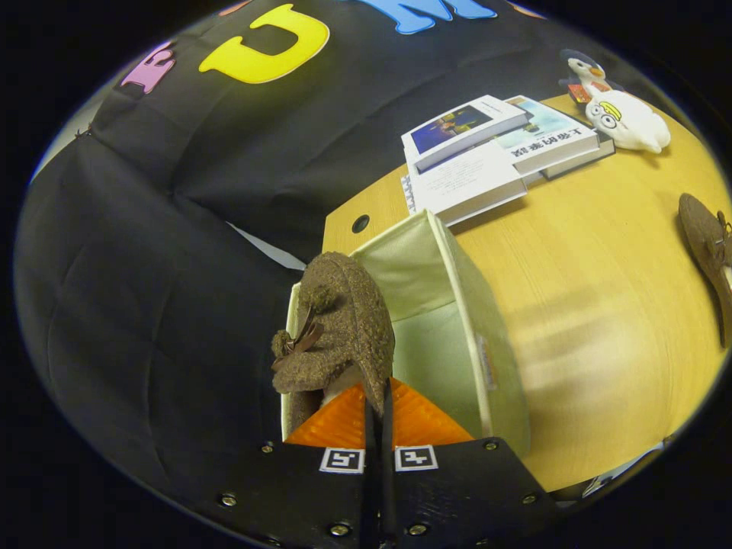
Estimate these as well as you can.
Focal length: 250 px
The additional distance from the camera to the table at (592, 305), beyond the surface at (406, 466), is 14 cm.
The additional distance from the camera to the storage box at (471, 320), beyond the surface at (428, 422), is 5 cm.
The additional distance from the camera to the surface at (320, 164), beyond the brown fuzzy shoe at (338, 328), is 52 cm.
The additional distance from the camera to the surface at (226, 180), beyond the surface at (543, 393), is 48 cm.
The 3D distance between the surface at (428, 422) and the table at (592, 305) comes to 26 cm.
